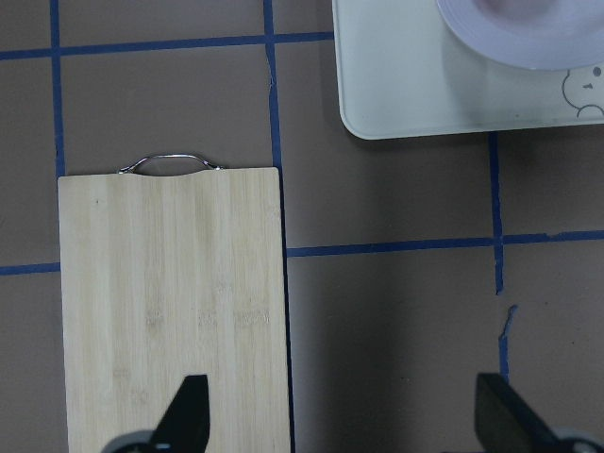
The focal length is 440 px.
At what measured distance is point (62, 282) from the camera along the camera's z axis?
0.476 meters

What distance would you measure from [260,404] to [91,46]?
0.436 m

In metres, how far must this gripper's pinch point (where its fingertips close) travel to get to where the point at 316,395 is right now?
0.347

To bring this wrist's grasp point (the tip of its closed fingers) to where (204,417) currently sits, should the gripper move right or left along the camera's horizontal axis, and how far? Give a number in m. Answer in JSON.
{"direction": "left", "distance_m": 0.045}

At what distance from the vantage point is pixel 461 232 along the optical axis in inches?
18.91

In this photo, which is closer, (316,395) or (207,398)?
(207,398)

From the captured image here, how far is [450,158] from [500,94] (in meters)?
0.088

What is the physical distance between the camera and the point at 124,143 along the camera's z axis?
0.485 meters

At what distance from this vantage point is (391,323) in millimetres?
482

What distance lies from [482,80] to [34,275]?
0.539 m

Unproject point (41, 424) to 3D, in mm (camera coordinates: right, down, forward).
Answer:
(-291, 218, 483)

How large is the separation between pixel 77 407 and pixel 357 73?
1.559 ft

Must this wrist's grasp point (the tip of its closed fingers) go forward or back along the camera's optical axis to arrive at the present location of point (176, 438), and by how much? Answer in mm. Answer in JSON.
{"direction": "back", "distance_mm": 49}

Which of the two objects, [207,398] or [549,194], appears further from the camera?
[549,194]

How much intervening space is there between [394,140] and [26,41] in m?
0.424

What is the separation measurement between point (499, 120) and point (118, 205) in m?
0.427

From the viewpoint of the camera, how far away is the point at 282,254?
0.476 metres

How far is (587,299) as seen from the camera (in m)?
0.478

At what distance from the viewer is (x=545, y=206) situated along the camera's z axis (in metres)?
0.479

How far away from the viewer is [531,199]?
48.0 centimetres

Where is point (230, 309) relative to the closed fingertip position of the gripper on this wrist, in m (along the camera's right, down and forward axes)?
(-0.092, 0.030, 0.313)

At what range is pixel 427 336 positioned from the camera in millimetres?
481

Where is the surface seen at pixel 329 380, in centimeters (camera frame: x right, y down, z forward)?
(2.8, 16.8, 48.3)

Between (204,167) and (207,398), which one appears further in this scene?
(204,167)

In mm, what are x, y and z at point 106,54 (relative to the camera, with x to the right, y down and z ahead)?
(-220, -193, 486)
